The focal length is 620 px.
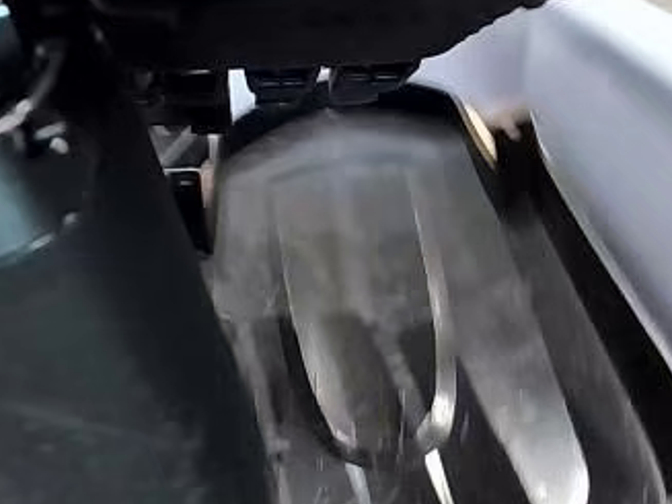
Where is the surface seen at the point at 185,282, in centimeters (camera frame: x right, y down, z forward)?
(-1.6, 0.3, 6.6)

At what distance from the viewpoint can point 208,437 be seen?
68 millimetres

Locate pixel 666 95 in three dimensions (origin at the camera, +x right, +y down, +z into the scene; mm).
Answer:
(72, -35, 153)

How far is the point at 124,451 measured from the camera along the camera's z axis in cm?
6.1

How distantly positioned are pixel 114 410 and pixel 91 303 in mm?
12

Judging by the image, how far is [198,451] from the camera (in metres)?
0.067

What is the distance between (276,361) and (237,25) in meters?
0.122

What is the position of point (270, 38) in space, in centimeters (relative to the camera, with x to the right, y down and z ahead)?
(-0.7, -2.3, 6.7)

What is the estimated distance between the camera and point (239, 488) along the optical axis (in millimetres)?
74

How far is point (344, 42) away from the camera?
70mm

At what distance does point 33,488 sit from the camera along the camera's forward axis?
2.32 inches

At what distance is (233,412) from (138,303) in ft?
0.068

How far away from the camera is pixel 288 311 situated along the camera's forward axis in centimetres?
18.4

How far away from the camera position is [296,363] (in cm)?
17.2

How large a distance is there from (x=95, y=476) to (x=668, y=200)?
145 mm

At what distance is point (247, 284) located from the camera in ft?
0.629
